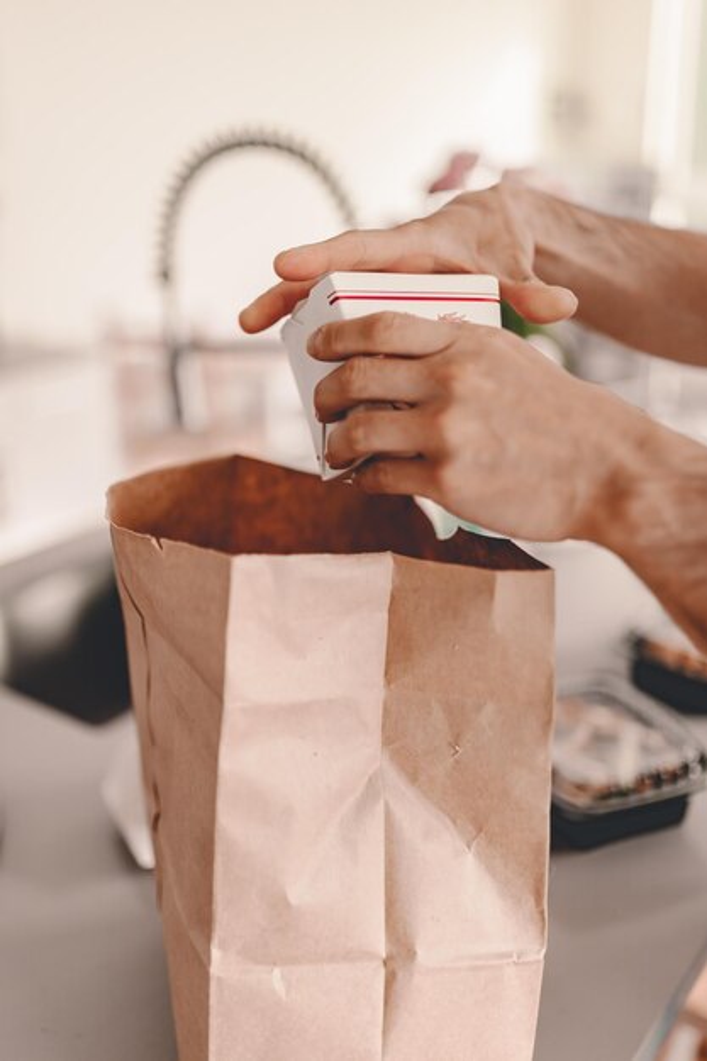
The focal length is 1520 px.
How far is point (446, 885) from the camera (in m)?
0.86
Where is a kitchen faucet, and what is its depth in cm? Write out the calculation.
Location: (175, 214)
Opposite edges: (172, 411), (277, 133)
Size in pixels = sqrt((277 - 172)^2 + (411 - 133)^2) = 297 px
Actual size: about 29.1 cm
Depth = focal length * actual size / size in pixels = 1520 * 29.1 / 297 = 148.9 cm
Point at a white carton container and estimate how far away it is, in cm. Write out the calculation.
Location: (377, 300)
Opposite edges: (290, 363), (494, 277)
Size in pixels = sqrt((494 - 290)^2 + (363 - 277)^2) = 221 px
Actual size: about 13.1 cm
Depth = focal length * actual size / size in pixels = 1520 * 13.1 / 221 = 90.1 cm
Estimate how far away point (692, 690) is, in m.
1.30
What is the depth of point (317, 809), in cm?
83.8
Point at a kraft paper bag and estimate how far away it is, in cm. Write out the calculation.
Location: (338, 766)
Opposite edges: (272, 466), (404, 1056)
Size in pixels = sqrt((404 - 272)^2 + (1056 - 466)^2) = 605 px
Actual size: about 33.8 cm
Depth = focal length * actual size / size in pixels = 1520 * 33.8 / 605 = 84.9 cm
